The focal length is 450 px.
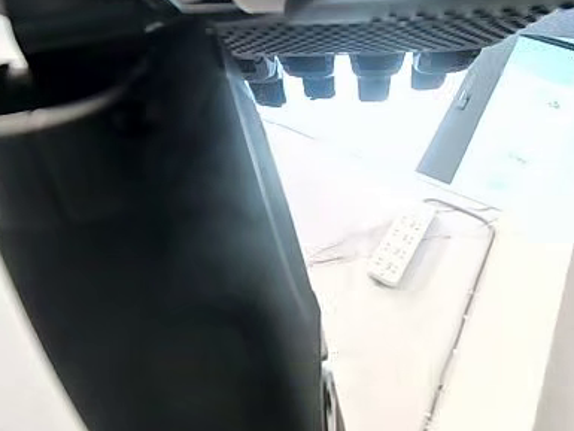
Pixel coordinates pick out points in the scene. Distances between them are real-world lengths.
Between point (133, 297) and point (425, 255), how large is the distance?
0.953m

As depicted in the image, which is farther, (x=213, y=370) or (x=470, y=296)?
(x=470, y=296)

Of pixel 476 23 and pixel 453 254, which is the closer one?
pixel 476 23

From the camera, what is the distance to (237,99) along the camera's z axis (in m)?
0.066

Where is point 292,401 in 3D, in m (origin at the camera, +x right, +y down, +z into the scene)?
(0.001, 0.028, 0.072)

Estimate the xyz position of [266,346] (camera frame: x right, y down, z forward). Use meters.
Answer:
(-0.003, 0.018, 0.067)

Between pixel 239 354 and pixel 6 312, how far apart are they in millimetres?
1012

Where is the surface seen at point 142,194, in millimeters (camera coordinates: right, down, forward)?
(-16, -3, 53)

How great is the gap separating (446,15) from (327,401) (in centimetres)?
7.3

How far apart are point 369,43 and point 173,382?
0.063 meters

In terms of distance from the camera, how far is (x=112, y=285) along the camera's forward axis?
0.183ft

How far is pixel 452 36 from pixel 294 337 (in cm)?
5.8

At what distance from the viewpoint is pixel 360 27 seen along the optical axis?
2.85 inches

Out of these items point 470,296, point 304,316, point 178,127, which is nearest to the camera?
point 178,127

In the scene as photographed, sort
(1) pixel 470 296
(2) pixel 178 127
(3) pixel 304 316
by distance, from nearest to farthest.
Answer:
(2) pixel 178 127
(3) pixel 304 316
(1) pixel 470 296

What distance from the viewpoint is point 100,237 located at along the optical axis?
2.09 inches

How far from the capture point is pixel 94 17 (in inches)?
2.15

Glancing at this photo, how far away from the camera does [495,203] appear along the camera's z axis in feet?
3.337

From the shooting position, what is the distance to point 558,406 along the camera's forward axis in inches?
11.60

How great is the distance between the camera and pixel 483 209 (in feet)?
3.290

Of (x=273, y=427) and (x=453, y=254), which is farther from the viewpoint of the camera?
(x=453, y=254)

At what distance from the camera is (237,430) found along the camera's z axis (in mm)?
69

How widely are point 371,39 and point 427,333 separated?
866mm
